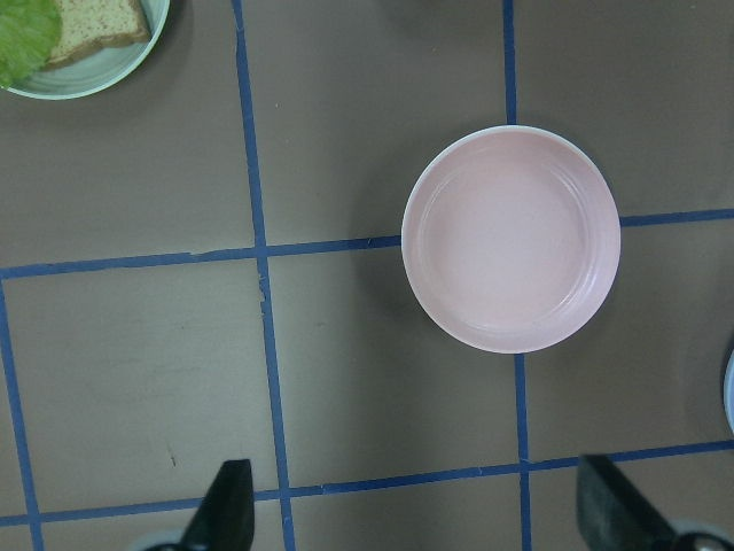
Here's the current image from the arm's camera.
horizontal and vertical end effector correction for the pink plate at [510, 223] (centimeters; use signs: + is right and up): (12.2, 7.2)
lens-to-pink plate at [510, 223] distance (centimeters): 50.8
